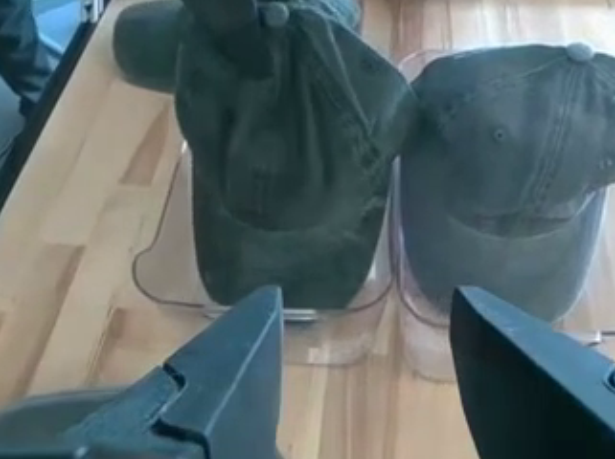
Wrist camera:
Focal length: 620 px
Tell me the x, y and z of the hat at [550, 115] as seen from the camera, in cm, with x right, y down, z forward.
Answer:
(14.5, -5.4, 38.2)
